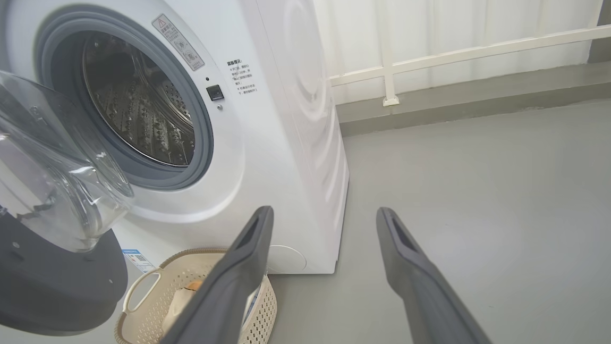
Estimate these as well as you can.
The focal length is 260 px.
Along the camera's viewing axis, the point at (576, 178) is 25.6 in out.
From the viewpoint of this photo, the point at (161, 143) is 25.9 in away.
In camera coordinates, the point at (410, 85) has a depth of 52.0 in.
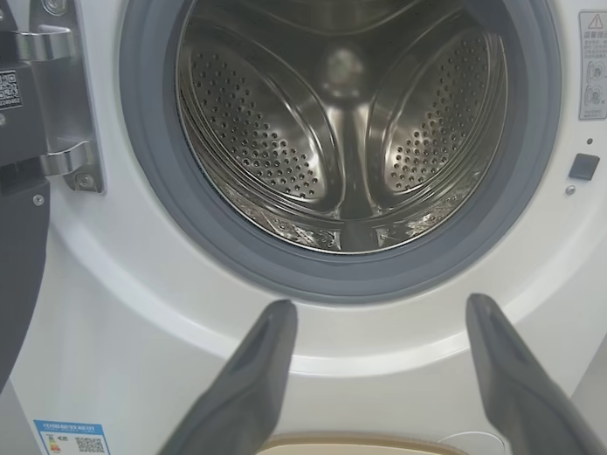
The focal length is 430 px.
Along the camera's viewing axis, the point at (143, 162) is 14.3 in out.
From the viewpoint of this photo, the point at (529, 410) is 2.5 in away.
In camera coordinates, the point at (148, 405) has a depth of 17.9 in.
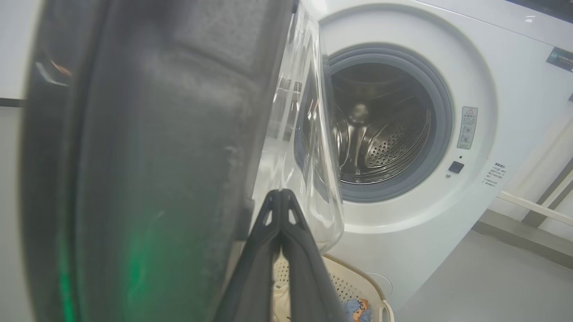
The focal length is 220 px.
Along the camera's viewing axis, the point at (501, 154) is 15.8 in out.
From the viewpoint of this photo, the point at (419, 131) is 17.6 in away.
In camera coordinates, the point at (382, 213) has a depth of 20.9 in.
